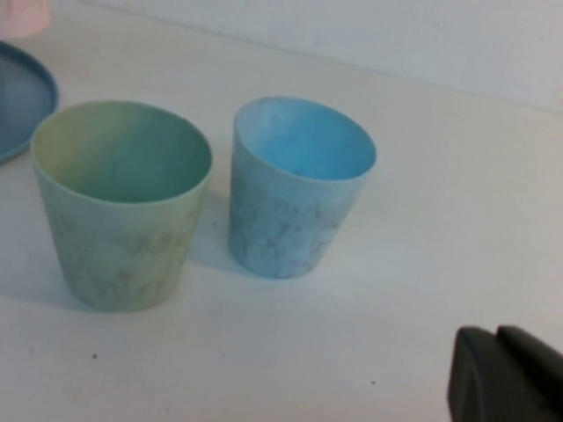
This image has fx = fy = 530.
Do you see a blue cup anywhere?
yep
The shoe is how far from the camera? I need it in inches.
no shoe in view
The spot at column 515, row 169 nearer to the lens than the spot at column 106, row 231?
nope
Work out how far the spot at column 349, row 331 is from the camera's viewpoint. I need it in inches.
12.3in
